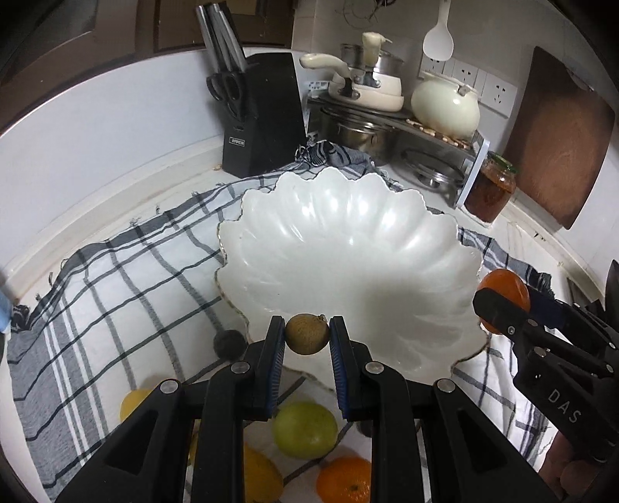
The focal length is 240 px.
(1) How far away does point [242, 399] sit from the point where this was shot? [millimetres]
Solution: 63
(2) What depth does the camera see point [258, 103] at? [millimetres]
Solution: 304
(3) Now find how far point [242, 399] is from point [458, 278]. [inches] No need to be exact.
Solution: 11
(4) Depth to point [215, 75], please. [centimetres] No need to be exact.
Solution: 26
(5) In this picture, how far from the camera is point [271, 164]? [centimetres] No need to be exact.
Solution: 41
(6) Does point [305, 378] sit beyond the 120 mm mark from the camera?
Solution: yes
